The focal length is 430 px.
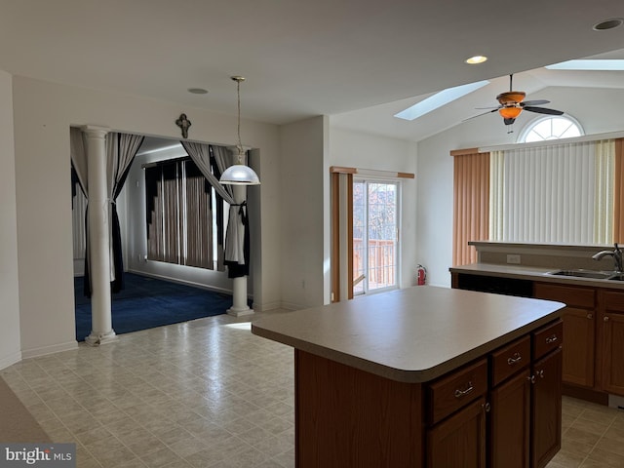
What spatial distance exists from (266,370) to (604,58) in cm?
533

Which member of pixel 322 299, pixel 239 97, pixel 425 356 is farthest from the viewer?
pixel 322 299

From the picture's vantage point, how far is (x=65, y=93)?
171 inches

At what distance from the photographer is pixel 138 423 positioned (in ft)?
9.46

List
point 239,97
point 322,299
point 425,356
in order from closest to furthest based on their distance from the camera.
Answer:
point 425,356, point 239,97, point 322,299

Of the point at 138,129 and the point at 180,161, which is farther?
the point at 180,161

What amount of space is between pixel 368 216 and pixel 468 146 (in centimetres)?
217

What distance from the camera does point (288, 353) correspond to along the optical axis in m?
4.36

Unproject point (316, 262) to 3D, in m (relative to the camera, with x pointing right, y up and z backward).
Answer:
(0.06, -0.39, -5.85)

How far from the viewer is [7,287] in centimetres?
390

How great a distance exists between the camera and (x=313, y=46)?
3352 millimetres

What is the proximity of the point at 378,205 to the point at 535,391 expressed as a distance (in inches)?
220

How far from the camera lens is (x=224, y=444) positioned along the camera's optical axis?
2.63 metres

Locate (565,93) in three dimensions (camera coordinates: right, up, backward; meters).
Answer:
(3.81, 2.12, -6.54)

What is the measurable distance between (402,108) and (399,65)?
2.75 meters

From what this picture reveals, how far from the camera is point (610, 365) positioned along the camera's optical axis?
297 centimetres

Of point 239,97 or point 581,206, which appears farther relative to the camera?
point 581,206

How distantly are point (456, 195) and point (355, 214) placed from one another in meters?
1.96

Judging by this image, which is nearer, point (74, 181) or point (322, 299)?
point (322, 299)

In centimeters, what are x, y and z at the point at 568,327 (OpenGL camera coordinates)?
(185, -67, -313)

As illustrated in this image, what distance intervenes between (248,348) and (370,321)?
2.73 metres

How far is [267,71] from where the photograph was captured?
3961 millimetres

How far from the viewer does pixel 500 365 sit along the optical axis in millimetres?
1832
